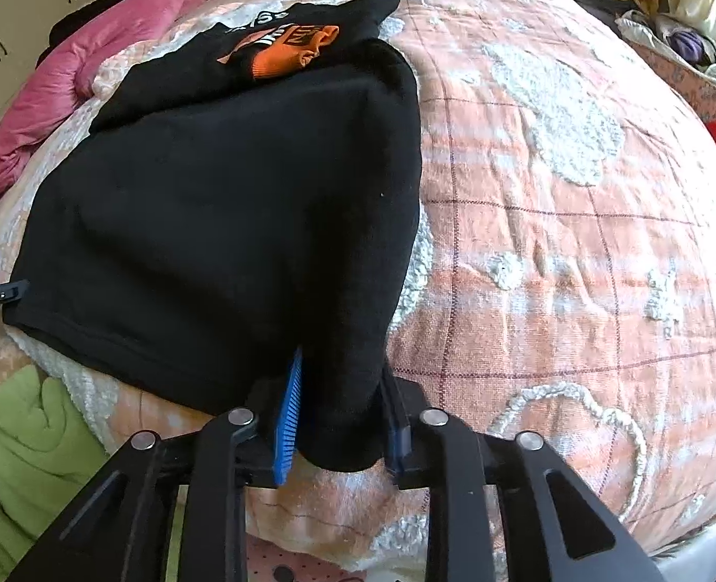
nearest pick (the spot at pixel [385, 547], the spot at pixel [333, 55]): the spot at pixel [385, 547]
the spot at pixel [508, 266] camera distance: 13 centimetres
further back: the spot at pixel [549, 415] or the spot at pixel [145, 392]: the spot at pixel [145, 392]
